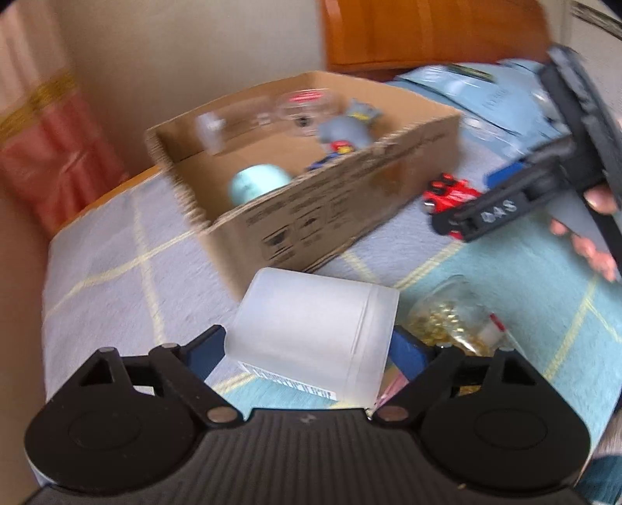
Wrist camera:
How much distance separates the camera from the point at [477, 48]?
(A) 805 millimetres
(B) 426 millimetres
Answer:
A
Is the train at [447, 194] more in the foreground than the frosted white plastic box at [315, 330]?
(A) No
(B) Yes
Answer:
A
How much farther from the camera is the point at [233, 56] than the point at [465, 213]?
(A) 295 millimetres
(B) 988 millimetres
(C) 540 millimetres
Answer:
C
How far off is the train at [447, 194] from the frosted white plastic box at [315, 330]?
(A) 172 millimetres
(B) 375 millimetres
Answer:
A
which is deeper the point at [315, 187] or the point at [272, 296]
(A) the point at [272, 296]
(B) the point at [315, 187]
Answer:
B
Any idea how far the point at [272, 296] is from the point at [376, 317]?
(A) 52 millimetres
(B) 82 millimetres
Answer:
A
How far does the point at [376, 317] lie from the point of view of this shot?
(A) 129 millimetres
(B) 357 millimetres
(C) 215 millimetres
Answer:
A
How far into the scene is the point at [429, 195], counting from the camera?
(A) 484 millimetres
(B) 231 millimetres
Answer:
B
